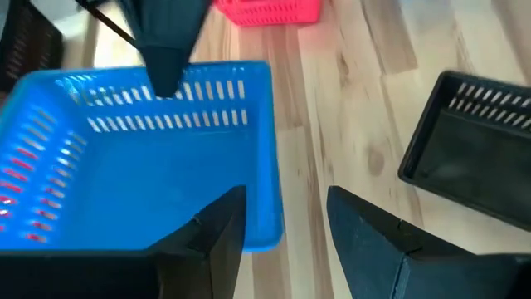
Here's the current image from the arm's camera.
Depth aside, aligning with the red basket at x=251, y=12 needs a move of 33 mm left and 110 mm up.
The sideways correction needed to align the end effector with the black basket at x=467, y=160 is 192 mm right.
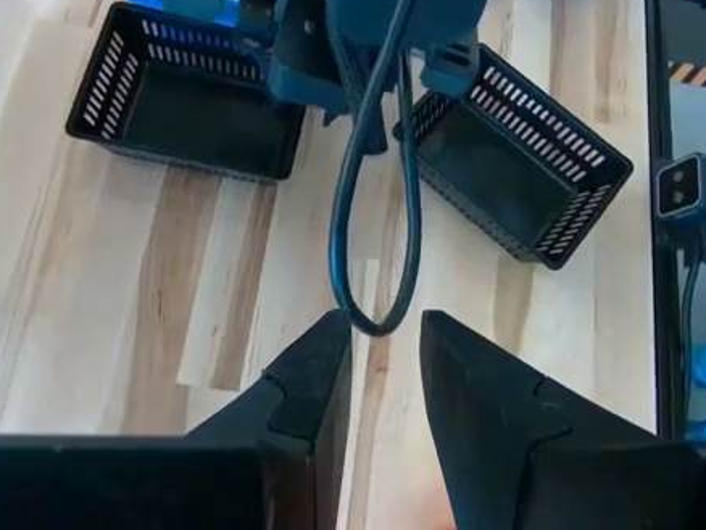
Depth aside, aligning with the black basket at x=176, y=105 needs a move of 151 mm left and 17 mm up.
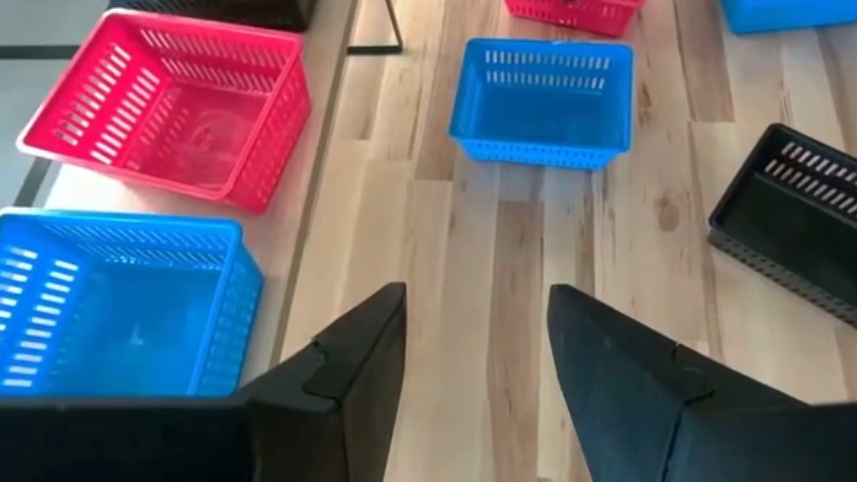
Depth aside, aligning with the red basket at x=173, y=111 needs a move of 213 mm left and 16 mm up.
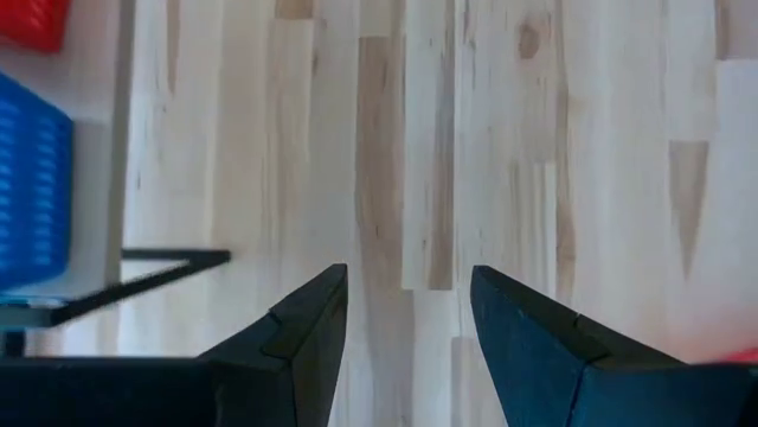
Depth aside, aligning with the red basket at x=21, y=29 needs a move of 193 mm left and 79 mm up.
